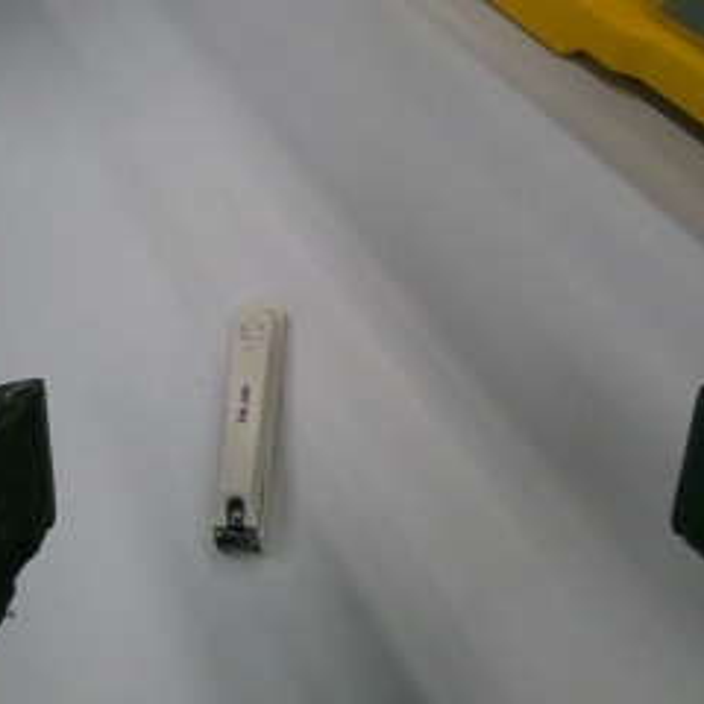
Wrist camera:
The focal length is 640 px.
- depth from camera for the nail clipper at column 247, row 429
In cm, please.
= 16
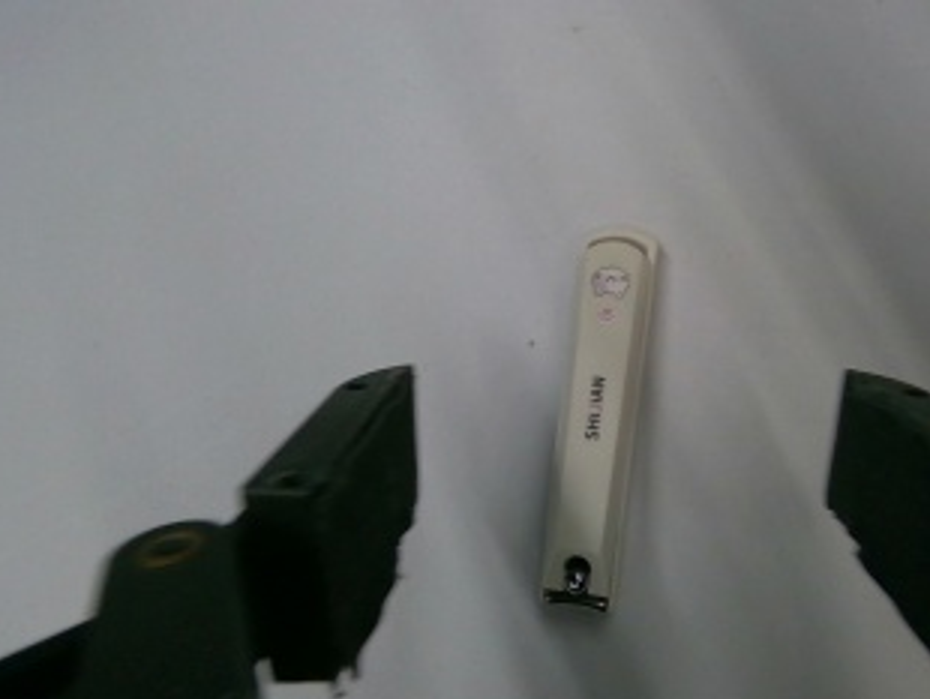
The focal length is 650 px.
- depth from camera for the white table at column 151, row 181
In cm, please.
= 15
